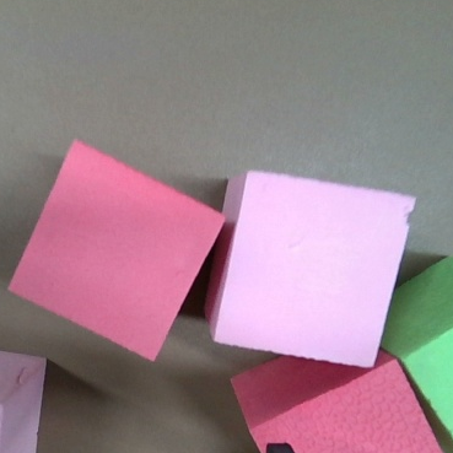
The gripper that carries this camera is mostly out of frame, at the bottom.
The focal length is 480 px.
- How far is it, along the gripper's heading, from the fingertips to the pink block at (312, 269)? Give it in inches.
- 0.4 inches
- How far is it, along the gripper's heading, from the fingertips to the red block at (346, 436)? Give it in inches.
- 0.3 inches
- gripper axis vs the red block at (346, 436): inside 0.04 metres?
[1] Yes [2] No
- 2
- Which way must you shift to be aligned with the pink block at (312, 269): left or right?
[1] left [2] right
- 2
